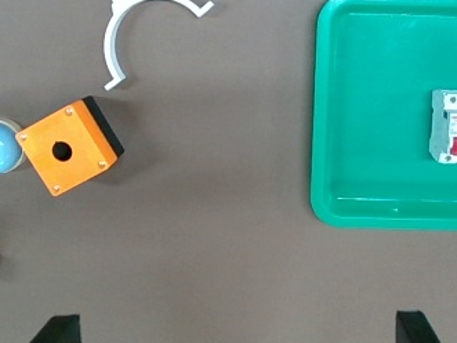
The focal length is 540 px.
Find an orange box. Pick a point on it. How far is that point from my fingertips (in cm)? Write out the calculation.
Where the fingertips would meet: at (238, 322), depth: about 16.4 cm
Orange box: at (72, 145), depth: about 55.8 cm
Ahead = object depth - fingertip depth = 55.8 - 16.4 = 39.4 cm
Right of the fingertips: about -20.0 cm
Down from the fingertips: about -4.1 cm
Total distance = sqrt(ahead^2 + right^2 + down^2) = sqrt(39.4^2 + (-20.0)^2 + (-4.1)^2) = 44.4 cm
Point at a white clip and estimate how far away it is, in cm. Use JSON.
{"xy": [122, 4], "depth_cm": 57.3}
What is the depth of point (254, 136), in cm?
61.9
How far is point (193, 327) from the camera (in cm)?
67.6
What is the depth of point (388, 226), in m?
0.61
